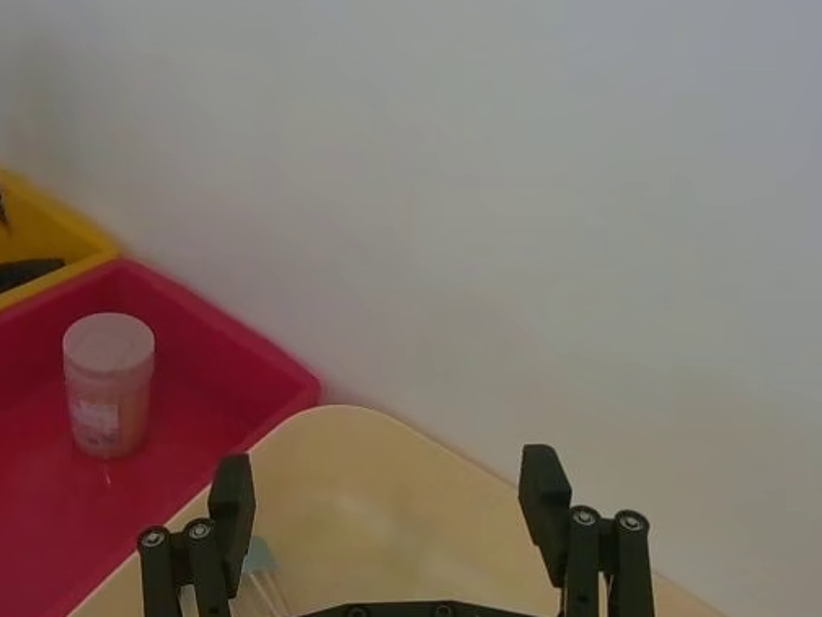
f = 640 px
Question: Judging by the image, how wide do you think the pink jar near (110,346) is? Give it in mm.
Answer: 44

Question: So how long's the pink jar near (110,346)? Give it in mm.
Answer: 89

